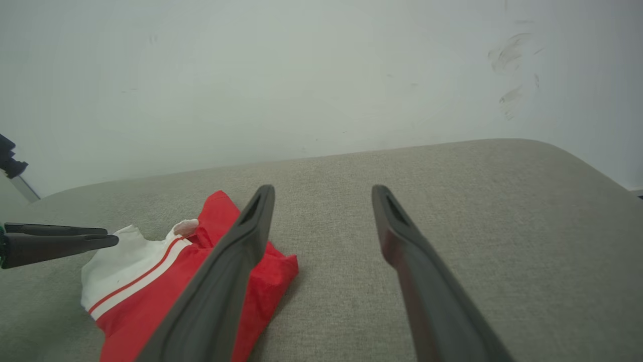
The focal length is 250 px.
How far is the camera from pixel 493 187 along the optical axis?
30.3cm

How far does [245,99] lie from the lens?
0.570 m

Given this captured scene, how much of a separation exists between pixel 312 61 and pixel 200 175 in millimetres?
325

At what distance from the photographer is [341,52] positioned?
50.5 cm

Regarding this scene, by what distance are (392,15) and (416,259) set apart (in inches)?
20.81

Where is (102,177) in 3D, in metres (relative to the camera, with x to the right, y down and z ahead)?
(-0.669, -0.001, 0.724)

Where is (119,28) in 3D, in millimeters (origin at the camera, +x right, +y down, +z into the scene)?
(-438, -323, 506)

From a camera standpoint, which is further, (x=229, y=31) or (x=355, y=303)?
(x=229, y=31)

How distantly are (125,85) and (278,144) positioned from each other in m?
0.388

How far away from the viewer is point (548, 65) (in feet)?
1.590

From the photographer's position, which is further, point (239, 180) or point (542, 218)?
point (239, 180)

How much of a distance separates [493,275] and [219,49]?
0.600 m

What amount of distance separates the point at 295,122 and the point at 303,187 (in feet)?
0.908

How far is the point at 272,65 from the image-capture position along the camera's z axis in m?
0.527

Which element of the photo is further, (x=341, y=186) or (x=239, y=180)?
(x=239, y=180)

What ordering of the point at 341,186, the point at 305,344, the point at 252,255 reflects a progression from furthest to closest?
the point at 341,186
the point at 305,344
the point at 252,255

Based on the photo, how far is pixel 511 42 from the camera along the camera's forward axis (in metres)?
0.470

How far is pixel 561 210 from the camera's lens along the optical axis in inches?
10.18

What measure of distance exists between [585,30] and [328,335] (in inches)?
27.91

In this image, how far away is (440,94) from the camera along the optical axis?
0.534m

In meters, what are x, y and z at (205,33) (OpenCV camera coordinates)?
(-0.241, -0.301, 0.503)

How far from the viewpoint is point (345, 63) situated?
0.515 m

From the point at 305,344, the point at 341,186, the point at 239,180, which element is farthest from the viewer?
the point at 239,180
